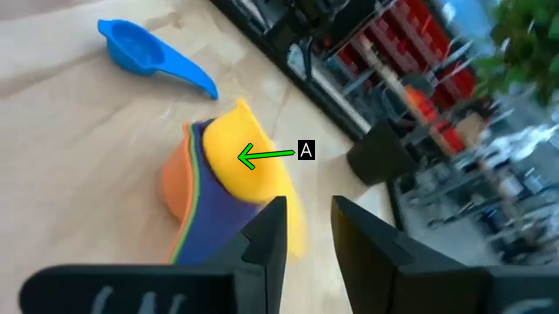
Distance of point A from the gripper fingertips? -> approximately 6.7 cm
